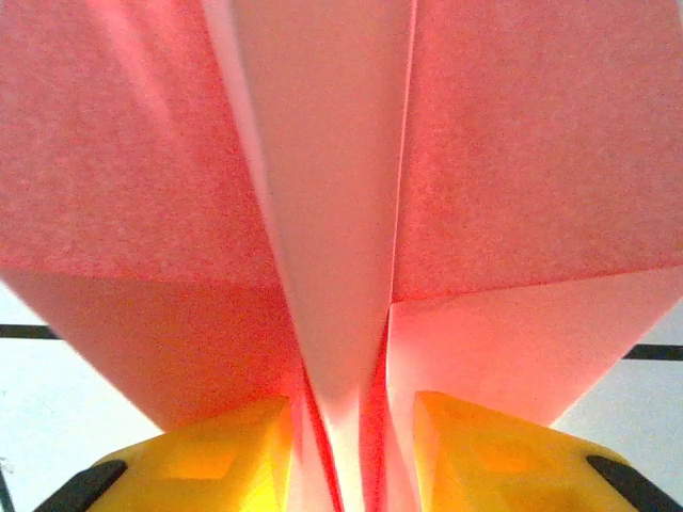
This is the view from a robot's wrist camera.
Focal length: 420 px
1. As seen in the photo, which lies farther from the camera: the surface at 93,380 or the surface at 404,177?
The surface at 93,380.
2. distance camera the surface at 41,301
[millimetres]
103 mm.
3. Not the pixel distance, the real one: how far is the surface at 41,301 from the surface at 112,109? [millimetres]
52 mm.
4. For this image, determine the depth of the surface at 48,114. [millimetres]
89 mm.
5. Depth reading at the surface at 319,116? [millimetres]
84 mm.
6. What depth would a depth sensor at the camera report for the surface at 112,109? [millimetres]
88 mm.
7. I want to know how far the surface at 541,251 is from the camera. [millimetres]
91 mm.
